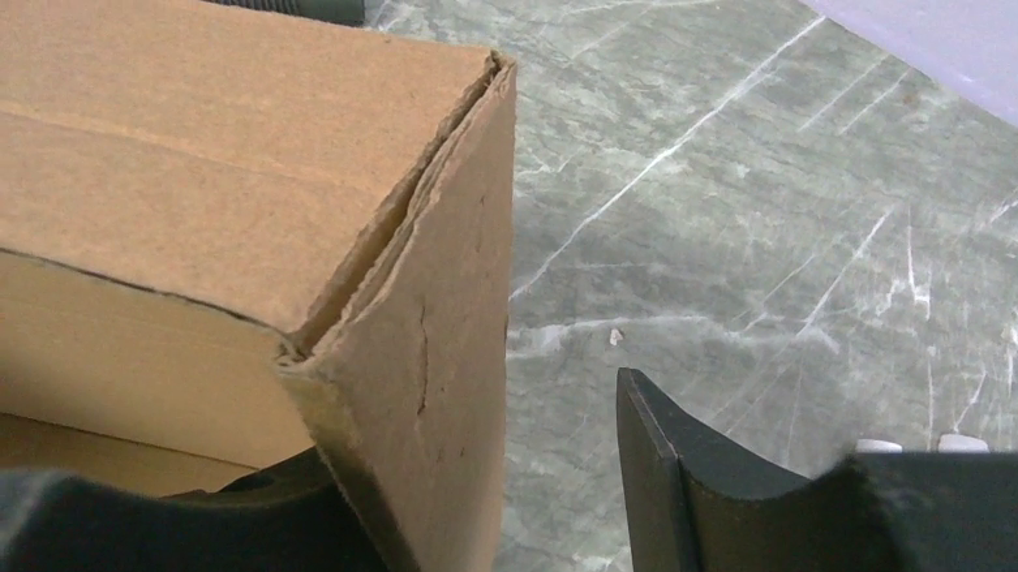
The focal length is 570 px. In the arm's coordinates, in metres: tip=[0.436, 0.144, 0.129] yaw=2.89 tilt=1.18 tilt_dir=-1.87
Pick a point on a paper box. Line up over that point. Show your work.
Paper box: at (254, 157)
Where the gripper would land: (519, 427)
Error right in the image ≈ -0.042 m
Error up in the image ≈ 0.011 m
Image right, in the arm's axes = (cos(yaw), sin(yaw)) = (cos(2.89), sin(2.89)) = (-0.969, 0.249)
Image up, in the arm's axes = (-sin(yaw), cos(yaw)) = (-0.249, -0.969)
Move = error right · image right + error up · image up = -0.042 · (-0.969, 0.249) + 0.011 · (-0.249, -0.969) = (0.038, -0.021) m
Target = tip + move = (0.436, 0.144) + (0.038, -0.021) = (0.474, 0.123) m
Distance to move = √(0.038² + (-0.021)²) = 0.043 m
Lined up before the move (within 0.02 m)? 0.043 ≥ 0.02, so no
